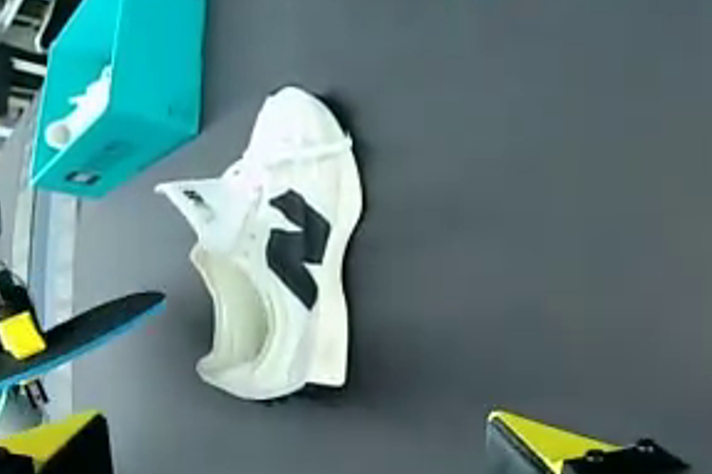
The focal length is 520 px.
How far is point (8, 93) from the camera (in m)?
3.157
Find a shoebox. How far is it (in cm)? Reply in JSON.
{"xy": [135, 23], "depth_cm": 64.2}
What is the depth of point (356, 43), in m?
0.494
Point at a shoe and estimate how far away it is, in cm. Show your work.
Position in the image: (274, 222)
Opposite edges: (193, 263), (353, 227)
Size in the image = sqrt((353 - 193)^2 + (263 - 227)^2) = 164 px
True size: about 14.3 cm
Distance from the camera = focal length * true size / size in the image = 520 * 14.3 / 164 = 45.3 cm
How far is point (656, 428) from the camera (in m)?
0.256
